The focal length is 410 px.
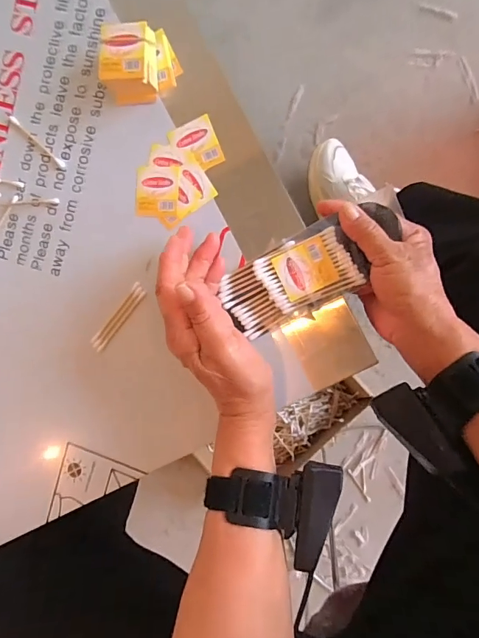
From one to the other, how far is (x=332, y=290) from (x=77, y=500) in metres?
0.31

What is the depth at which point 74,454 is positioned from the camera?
1.274 feet

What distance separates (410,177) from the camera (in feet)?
2.50

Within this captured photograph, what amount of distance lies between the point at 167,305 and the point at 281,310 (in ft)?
0.33

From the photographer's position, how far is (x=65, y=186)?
0.38 metres

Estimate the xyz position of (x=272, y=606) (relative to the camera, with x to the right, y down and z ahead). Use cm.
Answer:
(2.1, 18.1, 26.0)

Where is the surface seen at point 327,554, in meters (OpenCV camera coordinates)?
(0.166, 0.443, 0.777)

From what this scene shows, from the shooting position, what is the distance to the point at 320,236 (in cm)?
33.4

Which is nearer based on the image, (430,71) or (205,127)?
(205,127)

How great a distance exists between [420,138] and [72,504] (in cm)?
79.7

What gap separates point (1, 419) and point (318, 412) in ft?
1.70

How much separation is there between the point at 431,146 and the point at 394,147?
0.210ft

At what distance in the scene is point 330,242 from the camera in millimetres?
334

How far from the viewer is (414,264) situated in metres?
0.30

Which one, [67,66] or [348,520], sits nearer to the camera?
[67,66]

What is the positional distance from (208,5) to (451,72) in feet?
1.54

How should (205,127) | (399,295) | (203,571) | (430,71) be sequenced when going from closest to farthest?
(203,571) < (399,295) < (205,127) < (430,71)

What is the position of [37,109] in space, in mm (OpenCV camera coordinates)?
(-186, -192, 378)

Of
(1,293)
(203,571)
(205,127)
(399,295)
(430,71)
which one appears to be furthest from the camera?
(430,71)

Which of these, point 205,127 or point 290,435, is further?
point 290,435

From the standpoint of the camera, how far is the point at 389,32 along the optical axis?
75.2 centimetres

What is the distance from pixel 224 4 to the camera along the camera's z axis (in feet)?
2.60

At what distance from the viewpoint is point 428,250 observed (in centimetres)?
31.5
